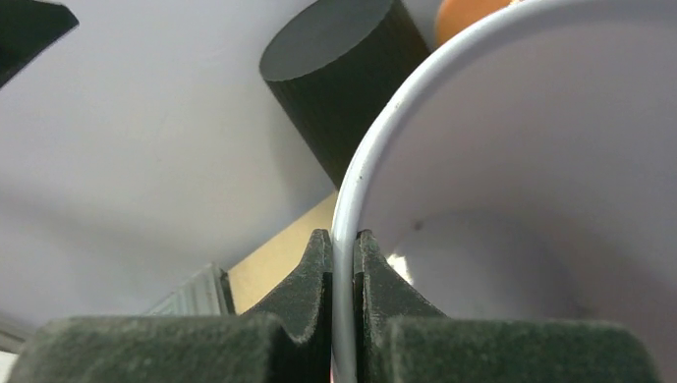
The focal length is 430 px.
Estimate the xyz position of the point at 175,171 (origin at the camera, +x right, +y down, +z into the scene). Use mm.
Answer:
(-250, -31, 655)

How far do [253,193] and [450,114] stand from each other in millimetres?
594

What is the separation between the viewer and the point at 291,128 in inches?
27.04

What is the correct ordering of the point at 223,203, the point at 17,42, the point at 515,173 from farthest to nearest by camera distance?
the point at 223,203
the point at 17,42
the point at 515,173

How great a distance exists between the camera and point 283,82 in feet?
1.493

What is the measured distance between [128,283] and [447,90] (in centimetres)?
72.9

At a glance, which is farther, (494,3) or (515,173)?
(494,3)

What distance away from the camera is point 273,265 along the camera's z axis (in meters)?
0.717

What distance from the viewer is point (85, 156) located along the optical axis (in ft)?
1.954

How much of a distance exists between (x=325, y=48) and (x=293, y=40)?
0.079 m

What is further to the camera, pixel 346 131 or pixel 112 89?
pixel 112 89

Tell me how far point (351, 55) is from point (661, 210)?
1.049ft

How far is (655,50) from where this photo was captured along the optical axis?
0.149 m

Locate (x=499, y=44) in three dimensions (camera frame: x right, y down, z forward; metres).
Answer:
(0.057, -0.052, 0.148)

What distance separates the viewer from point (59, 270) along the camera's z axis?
673 mm

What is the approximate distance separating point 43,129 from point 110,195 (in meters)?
0.128

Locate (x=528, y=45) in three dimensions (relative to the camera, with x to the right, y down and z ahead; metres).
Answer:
(0.069, -0.053, 0.151)

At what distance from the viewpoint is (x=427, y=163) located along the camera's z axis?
7.08 inches

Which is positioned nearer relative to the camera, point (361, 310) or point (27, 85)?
point (361, 310)

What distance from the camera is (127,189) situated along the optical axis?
64.2cm

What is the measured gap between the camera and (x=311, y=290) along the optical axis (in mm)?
91

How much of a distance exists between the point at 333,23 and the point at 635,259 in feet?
1.322

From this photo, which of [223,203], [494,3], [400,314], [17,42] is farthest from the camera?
[223,203]
